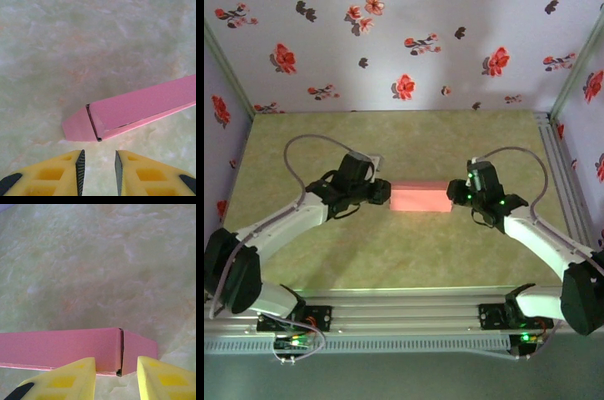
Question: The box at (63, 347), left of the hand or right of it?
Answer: left

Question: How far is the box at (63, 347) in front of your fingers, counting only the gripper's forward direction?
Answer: 0.7 in

